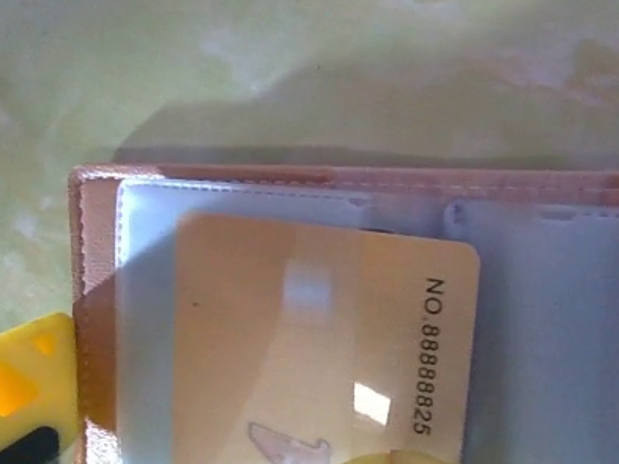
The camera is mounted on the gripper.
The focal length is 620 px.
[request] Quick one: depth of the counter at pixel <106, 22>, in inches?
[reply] 5.1 inches
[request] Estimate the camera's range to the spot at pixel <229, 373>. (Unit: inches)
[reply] 4.6 inches
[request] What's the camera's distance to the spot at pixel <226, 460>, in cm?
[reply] 11.8 centimetres
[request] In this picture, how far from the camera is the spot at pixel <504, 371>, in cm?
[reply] 9.8 centimetres
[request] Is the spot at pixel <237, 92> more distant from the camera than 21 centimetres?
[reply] nope
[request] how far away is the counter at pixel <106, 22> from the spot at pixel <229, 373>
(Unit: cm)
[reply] 7.4 centimetres
